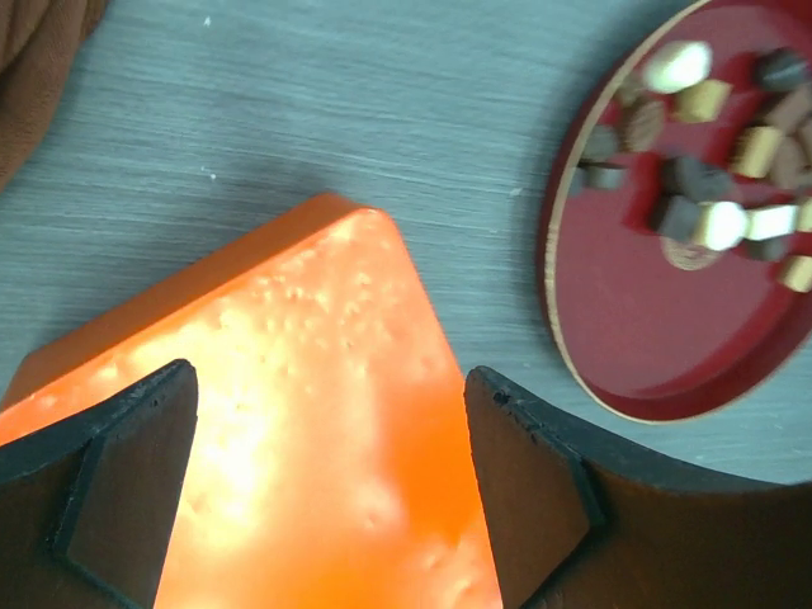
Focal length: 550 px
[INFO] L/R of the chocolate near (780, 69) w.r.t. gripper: right
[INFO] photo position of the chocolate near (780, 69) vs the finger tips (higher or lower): higher
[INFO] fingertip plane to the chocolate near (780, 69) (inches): 10.2
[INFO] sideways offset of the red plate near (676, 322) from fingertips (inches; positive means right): 10.3
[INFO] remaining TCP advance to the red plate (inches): 7.0
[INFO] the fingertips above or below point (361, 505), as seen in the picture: above
